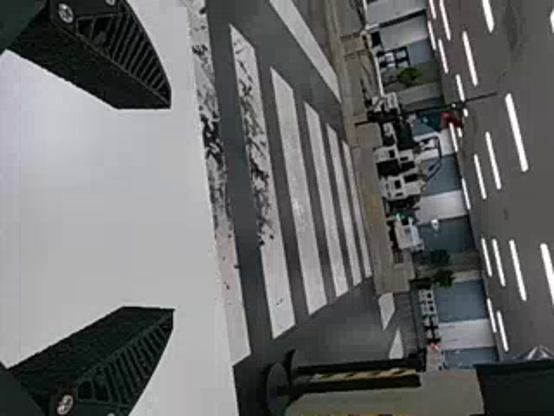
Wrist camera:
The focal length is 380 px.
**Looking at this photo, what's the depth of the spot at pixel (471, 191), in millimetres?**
12008 millimetres

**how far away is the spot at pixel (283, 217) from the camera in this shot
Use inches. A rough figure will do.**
120 inches

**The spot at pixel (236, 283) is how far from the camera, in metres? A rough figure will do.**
2.20 metres

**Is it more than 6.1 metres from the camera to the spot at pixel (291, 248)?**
no

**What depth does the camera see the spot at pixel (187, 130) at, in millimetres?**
657 millimetres

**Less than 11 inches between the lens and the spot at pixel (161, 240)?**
no

